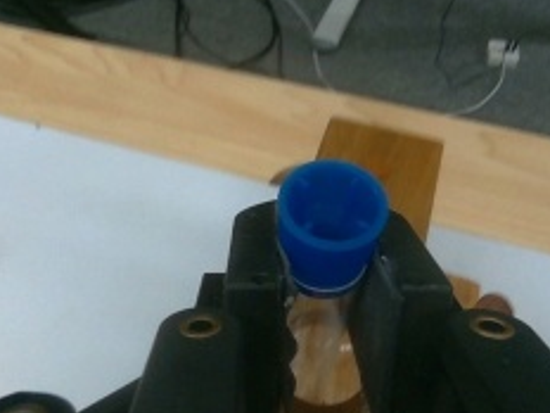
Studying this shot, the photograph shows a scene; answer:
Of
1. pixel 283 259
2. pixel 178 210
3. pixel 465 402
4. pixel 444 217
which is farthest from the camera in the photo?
pixel 444 217

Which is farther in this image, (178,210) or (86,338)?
(178,210)

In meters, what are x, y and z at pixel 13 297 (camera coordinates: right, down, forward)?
(-0.112, 0.039, 0.216)

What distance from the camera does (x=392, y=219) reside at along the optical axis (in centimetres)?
9.9

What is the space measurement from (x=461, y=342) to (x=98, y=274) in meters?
0.186

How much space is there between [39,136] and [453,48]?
4.193 ft

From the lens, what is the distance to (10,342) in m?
0.204

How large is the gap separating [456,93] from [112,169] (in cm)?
114.0

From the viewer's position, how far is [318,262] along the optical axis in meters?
0.083

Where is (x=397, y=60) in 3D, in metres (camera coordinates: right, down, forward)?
(0.308, -0.369, 1.321)

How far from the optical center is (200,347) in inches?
2.58

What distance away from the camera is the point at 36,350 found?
20.2cm

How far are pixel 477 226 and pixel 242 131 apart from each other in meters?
0.139

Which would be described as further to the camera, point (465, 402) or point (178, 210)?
point (178, 210)

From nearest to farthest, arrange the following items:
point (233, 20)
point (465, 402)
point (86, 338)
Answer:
point (465, 402)
point (86, 338)
point (233, 20)

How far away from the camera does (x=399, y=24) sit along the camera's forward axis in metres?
1.409

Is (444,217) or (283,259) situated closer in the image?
(283,259)

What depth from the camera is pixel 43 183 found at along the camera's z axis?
0.833 ft

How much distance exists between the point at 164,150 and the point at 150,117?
0.098 feet

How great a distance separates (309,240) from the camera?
0.081 m

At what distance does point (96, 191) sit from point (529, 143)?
0.240m

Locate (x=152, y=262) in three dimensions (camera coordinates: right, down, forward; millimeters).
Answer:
(-54, 25, 227)

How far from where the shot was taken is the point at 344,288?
0.089 m
